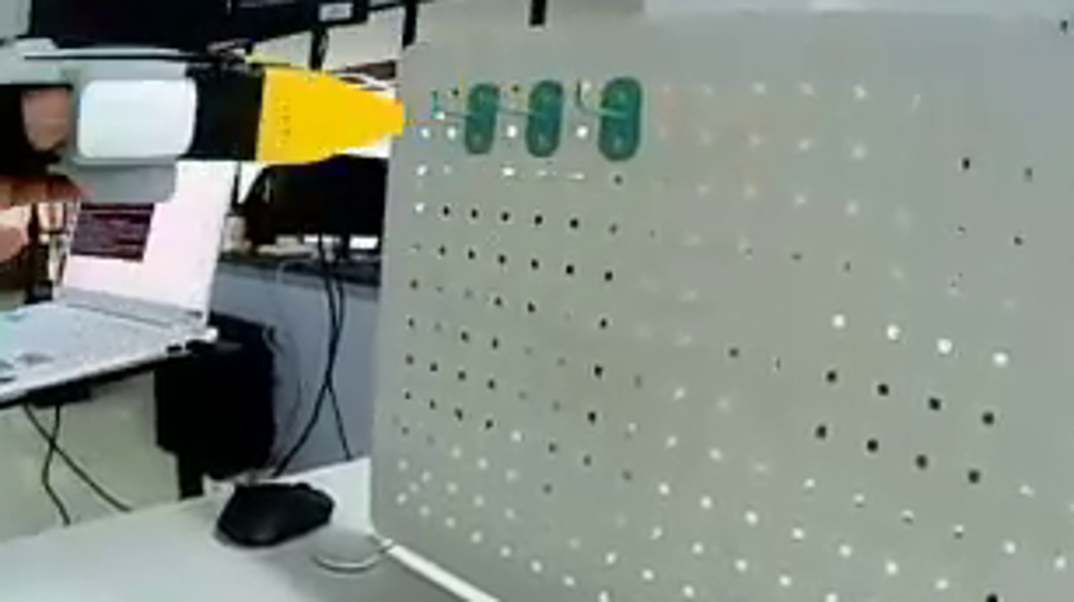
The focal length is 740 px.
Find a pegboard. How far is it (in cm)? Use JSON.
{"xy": [1016, 407], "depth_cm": 24.5}
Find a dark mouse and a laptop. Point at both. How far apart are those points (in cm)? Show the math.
Dark mouse: pixel (264, 512), depth ≈ 56.4 cm
Laptop: pixel (131, 302), depth ≈ 77.6 cm
Difference across the image ≈ 29.8 cm
Depth difference = 77.6 − 56.4 = 21.2 cm
Total distance = √(difference across the image² + depth difference²) = √(29.8² + 21.2²) = 36.6 cm
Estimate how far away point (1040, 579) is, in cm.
23.9
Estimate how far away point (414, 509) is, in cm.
52.4
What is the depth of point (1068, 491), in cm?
22.9
